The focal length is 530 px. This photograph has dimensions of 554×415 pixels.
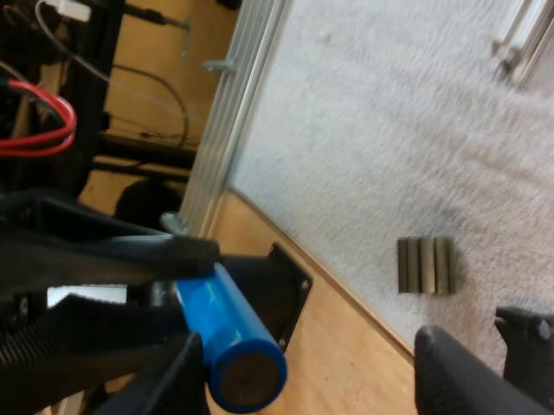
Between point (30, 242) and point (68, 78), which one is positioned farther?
point (68, 78)

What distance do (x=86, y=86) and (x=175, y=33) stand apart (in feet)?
3.925

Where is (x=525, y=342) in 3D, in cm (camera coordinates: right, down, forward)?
(14.8, 7.8, 32.6)

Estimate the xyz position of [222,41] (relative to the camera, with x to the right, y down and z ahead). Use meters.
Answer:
(-0.267, -0.759, 2.294)

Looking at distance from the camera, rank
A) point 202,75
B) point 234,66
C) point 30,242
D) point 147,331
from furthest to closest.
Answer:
point 202,75 > point 234,66 > point 147,331 > point 30,242

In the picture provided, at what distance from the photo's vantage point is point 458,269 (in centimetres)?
38.5

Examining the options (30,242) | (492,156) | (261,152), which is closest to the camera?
(30,242)

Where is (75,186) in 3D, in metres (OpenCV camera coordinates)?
(-0.504, -0.072, 1.287)

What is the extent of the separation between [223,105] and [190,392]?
606 millimetres

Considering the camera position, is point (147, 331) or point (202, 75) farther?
point (202, 75)

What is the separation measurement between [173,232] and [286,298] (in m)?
0.261

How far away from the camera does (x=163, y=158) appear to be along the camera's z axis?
1.599 meters

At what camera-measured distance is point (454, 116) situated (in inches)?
15.82

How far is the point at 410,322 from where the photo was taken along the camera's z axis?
41.5 centimetres

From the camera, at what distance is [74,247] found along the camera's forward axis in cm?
16.1

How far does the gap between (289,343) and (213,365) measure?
432 mm

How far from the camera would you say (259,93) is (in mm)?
637

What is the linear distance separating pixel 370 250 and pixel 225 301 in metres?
0.329

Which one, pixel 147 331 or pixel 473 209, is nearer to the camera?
pixel 147 331

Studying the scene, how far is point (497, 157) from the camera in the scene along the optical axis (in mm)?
369

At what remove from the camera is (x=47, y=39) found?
1.217 meters

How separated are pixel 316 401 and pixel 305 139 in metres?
0.261

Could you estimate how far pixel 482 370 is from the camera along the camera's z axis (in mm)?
97
